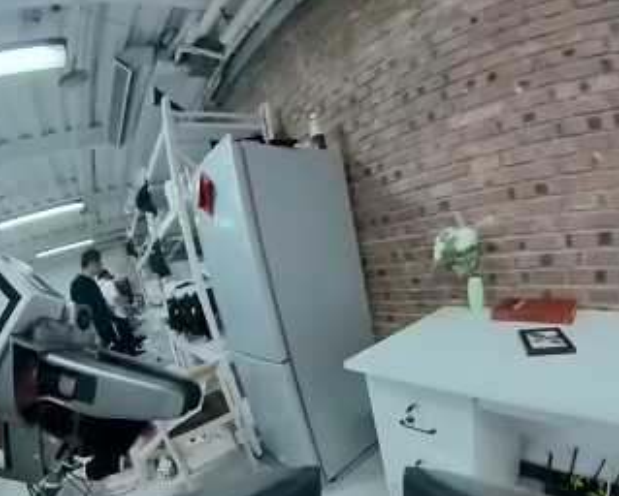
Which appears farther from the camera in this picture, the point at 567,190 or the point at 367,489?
the point at 367,489

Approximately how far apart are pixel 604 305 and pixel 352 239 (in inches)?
40.64

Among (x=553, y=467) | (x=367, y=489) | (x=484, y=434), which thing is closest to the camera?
(x=484, y=434)

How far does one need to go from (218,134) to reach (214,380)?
1.344m

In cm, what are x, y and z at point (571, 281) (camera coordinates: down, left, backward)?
(5.9, -82.8, -72.1)

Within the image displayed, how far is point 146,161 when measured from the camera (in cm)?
339.0

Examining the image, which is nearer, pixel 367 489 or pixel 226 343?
pixel 367 489

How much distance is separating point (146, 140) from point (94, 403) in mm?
3283

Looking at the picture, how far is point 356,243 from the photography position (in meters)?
1.372

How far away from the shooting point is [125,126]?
261.2 centimetres

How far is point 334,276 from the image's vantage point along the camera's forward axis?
49.76 inches

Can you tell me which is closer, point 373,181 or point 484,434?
point 484,434

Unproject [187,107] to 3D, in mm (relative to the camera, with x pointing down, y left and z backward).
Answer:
(-1213, 1037, -2489)

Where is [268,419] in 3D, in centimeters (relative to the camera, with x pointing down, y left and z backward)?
(80.7, 22.2, -125.8)

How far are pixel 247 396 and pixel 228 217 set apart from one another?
0.900m

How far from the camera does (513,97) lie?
83.3cm

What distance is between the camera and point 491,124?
0.905 meters

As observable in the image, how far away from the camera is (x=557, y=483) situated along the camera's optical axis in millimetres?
610

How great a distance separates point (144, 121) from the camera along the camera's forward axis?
2529mm

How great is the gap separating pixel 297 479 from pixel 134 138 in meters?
3.461

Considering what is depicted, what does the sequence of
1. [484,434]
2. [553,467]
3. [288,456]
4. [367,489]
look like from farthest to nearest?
[288,456] > [367,489] > [553,467] > [484,434]

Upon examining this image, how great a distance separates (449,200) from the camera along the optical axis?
1.064 metres

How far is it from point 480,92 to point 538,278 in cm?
68.3
